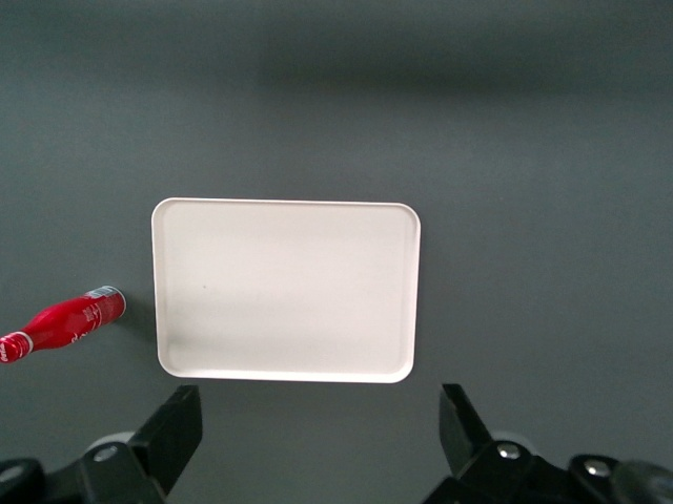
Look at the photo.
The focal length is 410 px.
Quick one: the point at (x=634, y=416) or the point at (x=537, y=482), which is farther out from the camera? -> the point at (x=634, y=416)
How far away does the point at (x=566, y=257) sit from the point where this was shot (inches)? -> about 23.3 inches
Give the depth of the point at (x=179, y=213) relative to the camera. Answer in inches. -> about 23.0 inches
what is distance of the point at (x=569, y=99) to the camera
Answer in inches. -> about 22.2 inches
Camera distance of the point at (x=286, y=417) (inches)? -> about 24.6 inches
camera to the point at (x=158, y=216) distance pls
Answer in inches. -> about 23.0 inches
